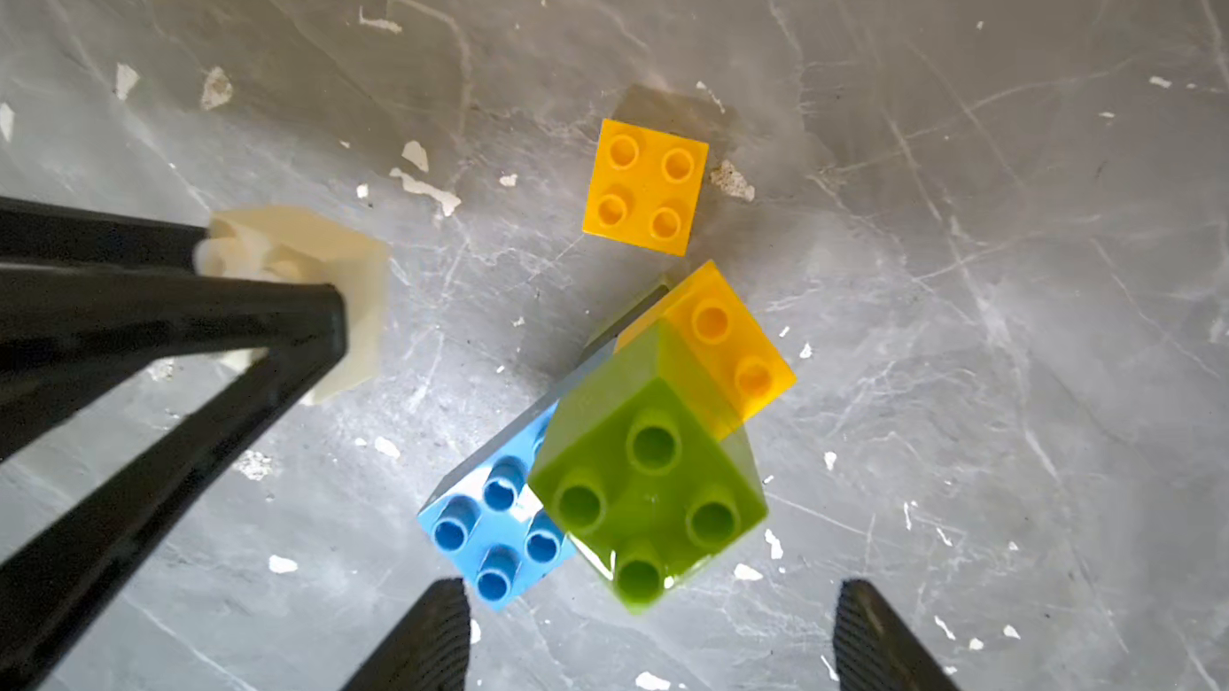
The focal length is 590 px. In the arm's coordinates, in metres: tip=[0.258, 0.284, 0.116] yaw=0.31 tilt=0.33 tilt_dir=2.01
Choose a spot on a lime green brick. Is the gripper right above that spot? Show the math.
Lime green brick: at (652, 493)
Spot straight below the gripper: (648, 579)
Gap right in the picture ≈ 0.000 m
Gap up in the picture ≈ 0.015 m
Picture right, in the arm's axes = (cos(yaw), sin(yaw)) = (cos(0.31), sin(0.31)) = (0.952, 0.305)
Picture up, in the arm's axes = (-sin(yaw), cos(yaw)) = (-0.305, 0.952)
Move = gap right × picture right + gap up × picture up = 0.000 × (0.952, 0.305) + 0.015 × (-0.305, 0.952) = (-0.005, 0.014) m
New position = tip + move = (0.258, 0.284) + (-0.005, 0.014) = (0.253, 0.298) m
Distance to move = √((-0.005)² + 0.014²) = 0.015 m
Lined up (within 0.02 m)? 0.015 < 0.02, so yes
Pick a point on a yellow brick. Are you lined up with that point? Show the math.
Yellow brick: at (647, 178)
Spot straight below the gripper: (648, 579)
Gap right in the picture ≈ -0.004 m
Gap up in the picture ≈ 0.064 m
Picture right, in the arm's axes = (cos(yaw), sin(yaw)) = (cos(0.31), sin(0.31)) = (0.952, 0.305)
Picture up, in the arm's axes = (-sin(yaw), cos(yaw)) = (-0.305, 0.952)
Move = gap right × picture right + gap up × picture up = -0.004 × (0.952, 0.305) + 0.064 × (-0.305, 0.952) = (-0.023, 0.060) m
New position = tip + move = (0.258, 0.284) + (-0.023, 0.060) = (0.235, 0.344) m
Distance to move = √((-0.023)² + 0.060²) = 0.064 m
Lined up (within 0.02 m)? 0.064 ≥ 0.02, so no
